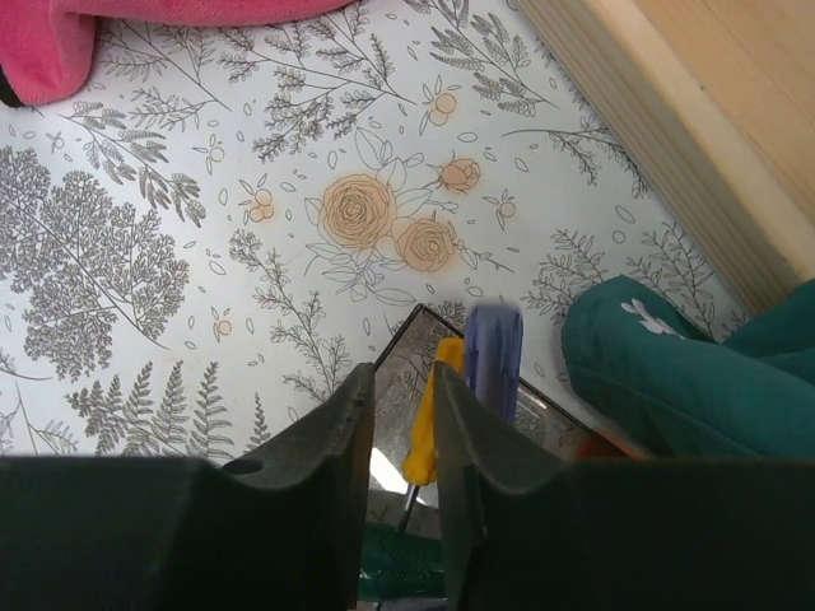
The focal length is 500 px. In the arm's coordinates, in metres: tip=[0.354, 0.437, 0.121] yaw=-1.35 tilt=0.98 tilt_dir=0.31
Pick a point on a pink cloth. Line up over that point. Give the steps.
Pink cloth: pixel (49, 69)
Where the gripper would land: (431, 369)
Offset right in the picture ≈ -0.210 m
Offset up in the picture ≈ 0.165 m
Picture right, in the arm's axes = (cos(yaw), sin(yaw)) = (cos(-1.35), sin(-1.35)) = (0.219, -0.976)
Picture up, in the arm's axes = (-sin(yaw), cos(yaw)) = (0.976, 0.219)
Move = offset right · picture right + offset up · picture up = -0.210 · (0.219, -0.976) + 0.165 · (0.976, 0.219) = (0.115, 0.241) m
Goal = tip + move = (0.354, 0.437) + (0.115, 0.241) = (0.469, 0.678) m
Length of the move = √(0.115² + 0.241²) = 0.267 m
Lined up already (within 0.02 m)? 0.267 ≥ 0.02, so no
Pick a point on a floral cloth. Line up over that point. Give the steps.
Floral cloth: pixel (227, 222)
Where the gripper would land: (431, 369)
Offset right in the picture ≈ -0.109 m
Offset up in the picture ≈ 0.078 m
Picture right, in the arm's axes = (cos(yaw), sin(yaw)) = (cos(-1.35), sin(-1.35)) = (0.219, -0.976)
Picture up, in the arm's axes = (-sin(yaw), cos(yaw)) = (0.976, 0.219)
Move = offset right · picture right + offset up · picture up = -0.109 · (0.219, -0.976) + 0.078 · (0.976, 0.219) = (0.052, 0.123) m
Goal = tip + move = (0.354, 0.437) + (0.052, 0.123) = (0.406, 0.560) m
Length of the move = √(0.052² + 0.123²) = 0.134 m
Lined up already (within 0.02 m)? 0.134 ≥ 0.02, so no
